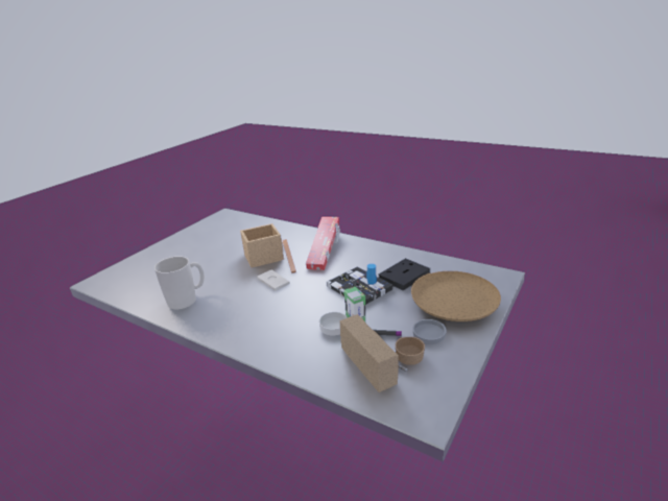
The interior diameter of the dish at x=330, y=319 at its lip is 0.057 m.
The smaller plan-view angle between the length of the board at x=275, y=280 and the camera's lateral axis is 49 degrees.
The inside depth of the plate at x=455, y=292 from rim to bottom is 0.017 m.
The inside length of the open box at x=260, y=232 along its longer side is 0.080 m.
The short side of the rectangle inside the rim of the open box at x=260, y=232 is 0.072 m.
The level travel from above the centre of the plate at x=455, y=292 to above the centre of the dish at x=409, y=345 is 0.209 m.
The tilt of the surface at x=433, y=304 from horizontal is 0 degrees.
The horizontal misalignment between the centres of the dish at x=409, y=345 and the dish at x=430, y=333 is 0.078 m.
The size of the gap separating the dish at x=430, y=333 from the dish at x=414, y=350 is 0.019 m.
